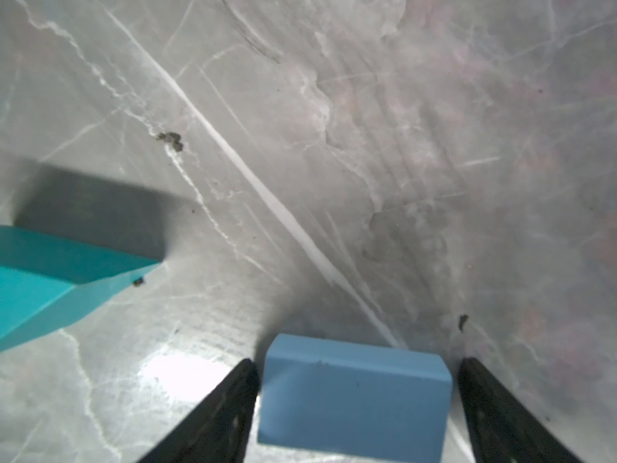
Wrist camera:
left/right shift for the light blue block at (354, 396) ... Left by 0.2 cm.
